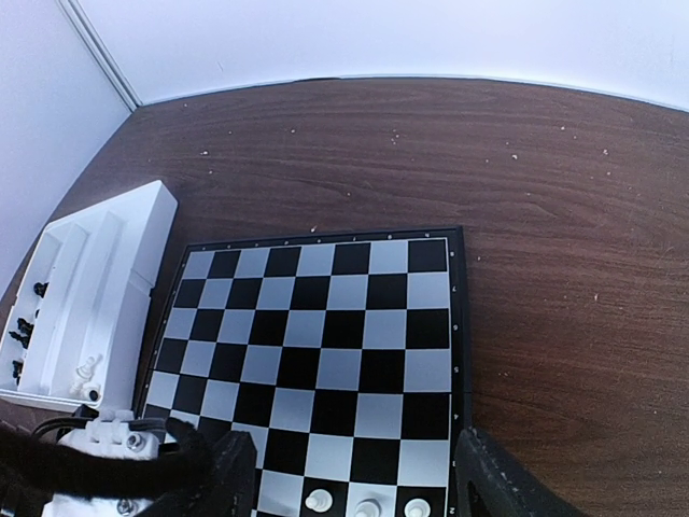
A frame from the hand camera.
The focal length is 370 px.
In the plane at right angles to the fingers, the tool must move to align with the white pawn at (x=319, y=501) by 2.2 cm to the left and 14.0 cm down.
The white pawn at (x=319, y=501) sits 20.1 cm from the camera.
